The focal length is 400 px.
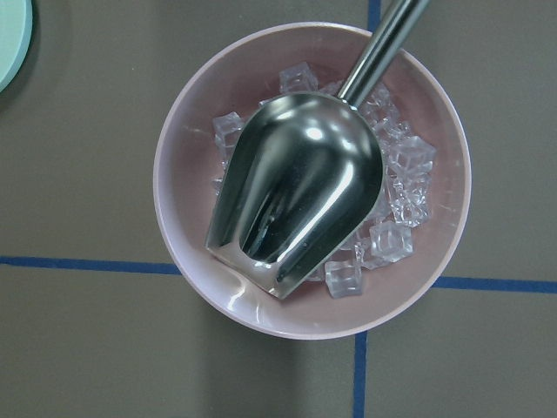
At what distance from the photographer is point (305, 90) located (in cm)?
30.1

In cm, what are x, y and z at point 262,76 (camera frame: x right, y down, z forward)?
(-1.3, -9.6, 29.5)

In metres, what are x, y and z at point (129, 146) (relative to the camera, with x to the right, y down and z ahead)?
(-0.139, -0.056, 0.373)

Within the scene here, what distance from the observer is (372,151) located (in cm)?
24.6

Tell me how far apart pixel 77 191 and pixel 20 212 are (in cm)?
6.4

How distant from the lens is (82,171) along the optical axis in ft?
1.248

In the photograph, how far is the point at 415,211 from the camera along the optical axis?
291 mm

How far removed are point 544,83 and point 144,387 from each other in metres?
0.439

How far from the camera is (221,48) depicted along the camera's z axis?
1.172ft

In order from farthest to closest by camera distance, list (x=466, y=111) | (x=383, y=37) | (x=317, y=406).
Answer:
1. (x=317, y=406)
2. (x=466, y=111)
3. (x=383, y=37)

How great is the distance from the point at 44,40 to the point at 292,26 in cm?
26.7

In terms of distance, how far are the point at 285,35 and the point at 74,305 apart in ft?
1.032

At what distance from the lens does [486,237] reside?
0.334 metres

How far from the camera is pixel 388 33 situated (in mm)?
229

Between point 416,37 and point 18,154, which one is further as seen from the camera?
point 18,154

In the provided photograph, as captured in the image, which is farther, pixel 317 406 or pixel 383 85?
pixel 317 406

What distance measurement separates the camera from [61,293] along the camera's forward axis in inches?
15.28

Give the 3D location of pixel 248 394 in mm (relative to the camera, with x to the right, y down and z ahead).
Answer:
(-28, 171, 368)

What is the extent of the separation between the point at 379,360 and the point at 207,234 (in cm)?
18.9

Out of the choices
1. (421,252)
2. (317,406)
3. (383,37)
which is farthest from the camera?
(317,406)

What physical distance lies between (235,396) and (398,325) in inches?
6.36

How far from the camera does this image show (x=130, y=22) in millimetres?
367

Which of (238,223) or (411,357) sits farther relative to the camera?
(411,357)
